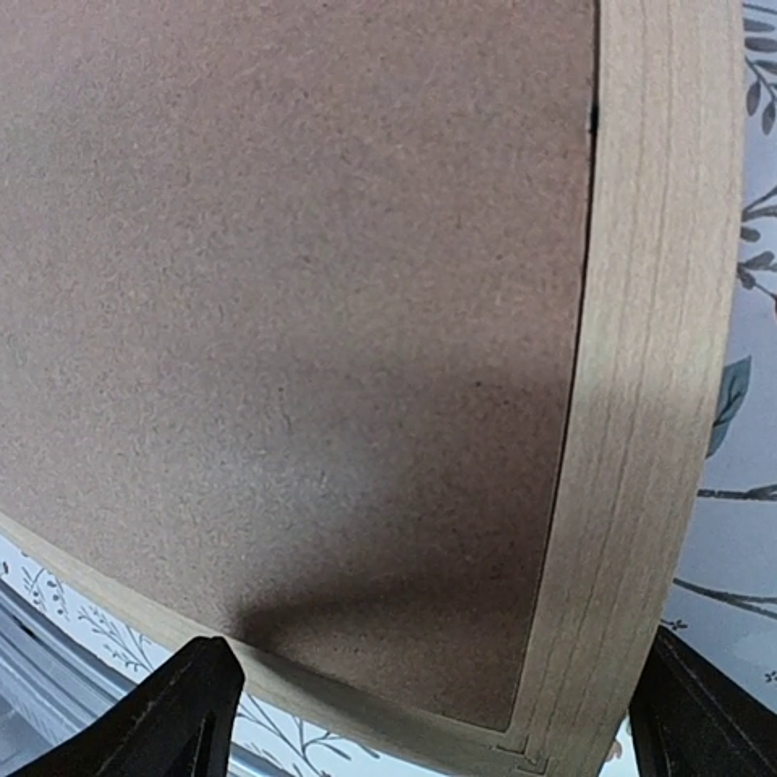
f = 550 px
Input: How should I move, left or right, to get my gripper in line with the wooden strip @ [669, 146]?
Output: Right.
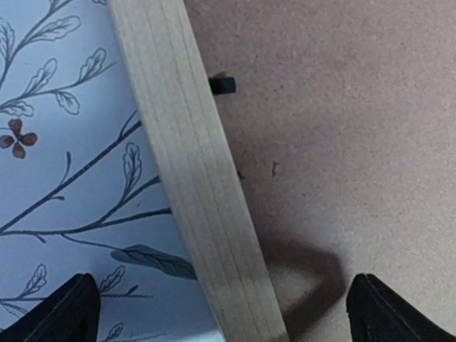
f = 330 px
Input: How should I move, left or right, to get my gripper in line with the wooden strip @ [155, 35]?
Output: Left.
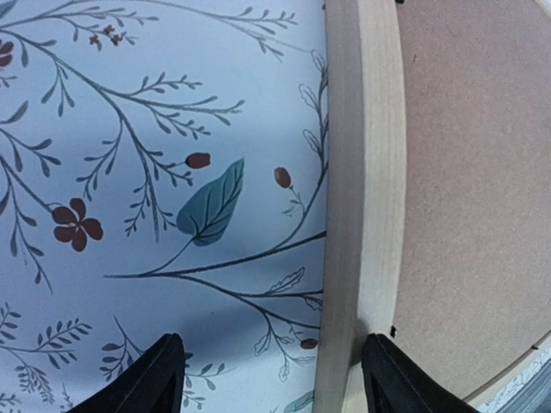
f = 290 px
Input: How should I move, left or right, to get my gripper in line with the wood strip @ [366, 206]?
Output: Right.
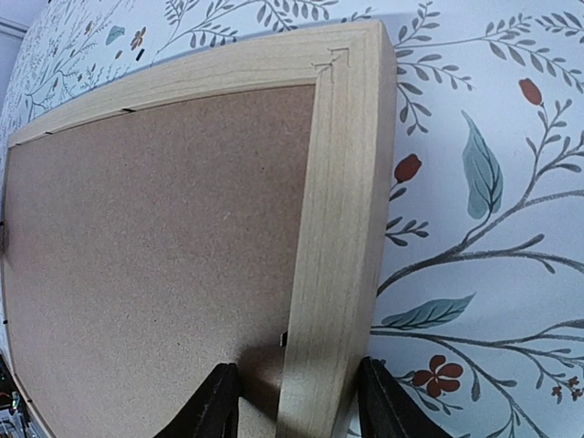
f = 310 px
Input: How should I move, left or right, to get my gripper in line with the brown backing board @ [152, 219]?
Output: Left.
